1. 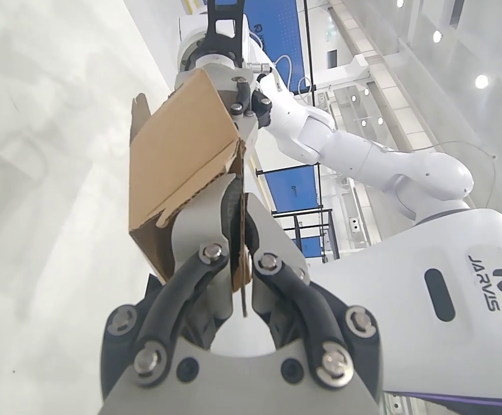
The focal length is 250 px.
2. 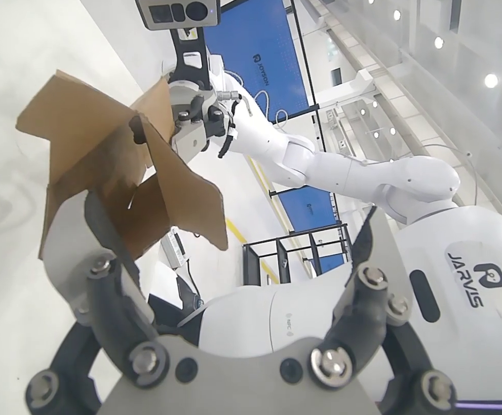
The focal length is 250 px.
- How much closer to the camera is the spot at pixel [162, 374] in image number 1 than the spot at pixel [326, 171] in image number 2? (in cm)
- 47.1 centimeters
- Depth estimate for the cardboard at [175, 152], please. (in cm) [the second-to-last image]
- 12.1 centimeters
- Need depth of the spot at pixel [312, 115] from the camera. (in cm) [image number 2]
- 339.6 centimeters
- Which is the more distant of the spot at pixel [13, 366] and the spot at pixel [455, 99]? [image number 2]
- The spot at pixel [455, 99]
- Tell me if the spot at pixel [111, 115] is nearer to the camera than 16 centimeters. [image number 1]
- Nope
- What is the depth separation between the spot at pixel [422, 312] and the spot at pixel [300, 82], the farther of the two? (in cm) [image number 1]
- 260.5 centimeters
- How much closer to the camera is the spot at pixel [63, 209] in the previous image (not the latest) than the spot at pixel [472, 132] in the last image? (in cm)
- 348.2 centimeters
